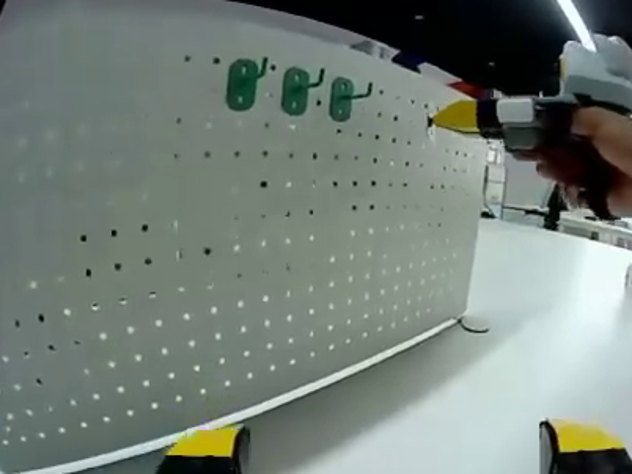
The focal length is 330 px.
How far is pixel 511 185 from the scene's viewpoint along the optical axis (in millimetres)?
4180

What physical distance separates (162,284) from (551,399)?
0.43 meters

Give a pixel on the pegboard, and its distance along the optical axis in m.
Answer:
[169, 250], 0.247 m

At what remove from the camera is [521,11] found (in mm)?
2328

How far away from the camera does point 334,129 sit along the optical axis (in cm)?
31.1

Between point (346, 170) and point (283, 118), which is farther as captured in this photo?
point (346, 170)

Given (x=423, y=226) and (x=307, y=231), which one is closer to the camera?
(x=307, y=231)

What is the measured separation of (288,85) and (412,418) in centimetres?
34.8

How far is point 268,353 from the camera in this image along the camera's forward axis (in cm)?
31.6

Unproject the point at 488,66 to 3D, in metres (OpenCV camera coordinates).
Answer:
(2.186, -2.442, 3.702)

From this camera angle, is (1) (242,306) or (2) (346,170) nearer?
(1) (242,306)

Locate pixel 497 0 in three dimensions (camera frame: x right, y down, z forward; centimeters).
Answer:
(155.0, -240.2, 228.0)

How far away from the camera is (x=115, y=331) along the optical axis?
228mm

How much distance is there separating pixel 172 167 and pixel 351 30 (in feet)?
12.22

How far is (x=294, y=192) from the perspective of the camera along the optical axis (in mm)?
303

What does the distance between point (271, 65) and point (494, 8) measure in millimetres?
3532

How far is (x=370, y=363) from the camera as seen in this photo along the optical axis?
1.338ft

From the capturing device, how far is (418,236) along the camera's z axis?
41.4 centimetres
